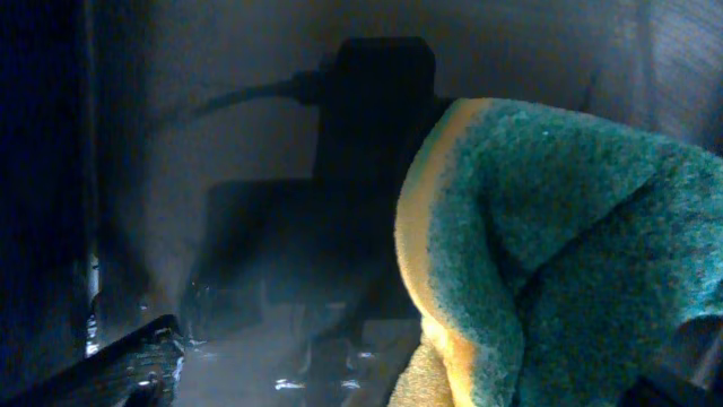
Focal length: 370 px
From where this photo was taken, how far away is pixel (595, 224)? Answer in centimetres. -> 7.0 cm.
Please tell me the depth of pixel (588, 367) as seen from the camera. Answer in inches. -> 2.9 in.
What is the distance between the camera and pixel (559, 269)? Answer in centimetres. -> 7.3 cm.
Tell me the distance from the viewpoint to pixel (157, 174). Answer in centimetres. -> 9.1 cm.
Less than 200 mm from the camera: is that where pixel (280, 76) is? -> Yes.
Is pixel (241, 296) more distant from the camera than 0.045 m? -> Yes.
